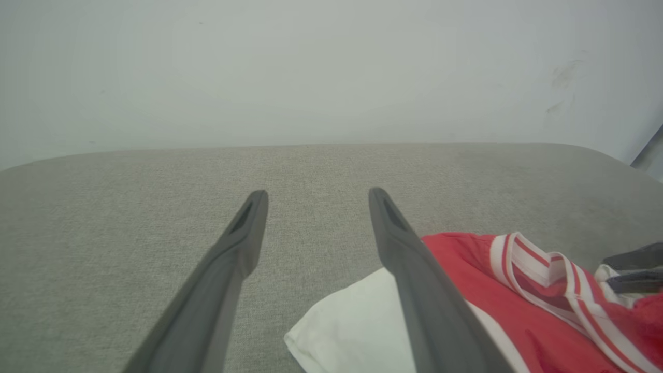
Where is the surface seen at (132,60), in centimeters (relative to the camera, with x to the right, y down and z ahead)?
(-36.6, -22.2, 45.9)

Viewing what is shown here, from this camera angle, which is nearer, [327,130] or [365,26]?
[365,26]

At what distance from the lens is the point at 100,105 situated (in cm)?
49.4

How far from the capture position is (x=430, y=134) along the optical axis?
2.128ft

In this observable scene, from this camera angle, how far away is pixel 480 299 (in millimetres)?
183

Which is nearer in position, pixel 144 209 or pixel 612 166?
pixel 144 209

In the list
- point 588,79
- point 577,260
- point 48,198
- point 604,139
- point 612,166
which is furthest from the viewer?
point 604,139

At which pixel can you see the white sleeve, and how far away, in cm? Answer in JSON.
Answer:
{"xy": [352, 321], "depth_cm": 18.0}

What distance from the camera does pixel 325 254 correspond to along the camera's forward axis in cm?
22.7

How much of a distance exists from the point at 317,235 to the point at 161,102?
47.3 cm

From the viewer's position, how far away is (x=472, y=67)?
0.566 metres

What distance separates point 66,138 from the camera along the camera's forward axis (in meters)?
0.518

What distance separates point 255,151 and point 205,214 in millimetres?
162

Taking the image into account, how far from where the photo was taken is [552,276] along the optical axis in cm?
18.8

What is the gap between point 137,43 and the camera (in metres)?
0.445

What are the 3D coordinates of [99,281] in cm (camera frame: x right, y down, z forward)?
(-18.3, 8.1, 19.4)

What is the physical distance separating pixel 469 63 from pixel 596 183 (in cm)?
34.1

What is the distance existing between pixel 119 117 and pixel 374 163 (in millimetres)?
529
